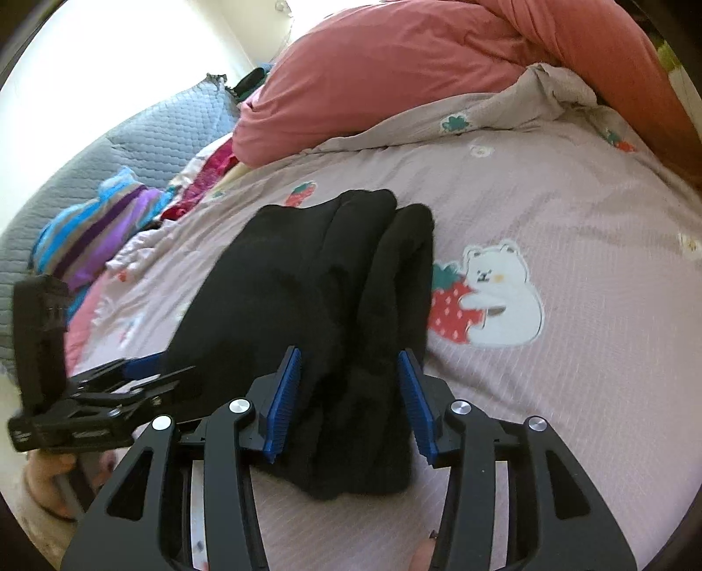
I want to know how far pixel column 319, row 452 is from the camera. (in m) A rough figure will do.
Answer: 0.11 m.
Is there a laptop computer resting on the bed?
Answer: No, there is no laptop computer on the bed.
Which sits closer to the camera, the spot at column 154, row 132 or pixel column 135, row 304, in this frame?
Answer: Pixel column 135, row 304.
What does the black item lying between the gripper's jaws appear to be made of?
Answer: It appears to be made of soft fabric.
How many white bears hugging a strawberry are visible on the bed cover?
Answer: There is one white bear hugging a strawberry.
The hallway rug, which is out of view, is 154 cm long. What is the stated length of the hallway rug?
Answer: 154 cm.
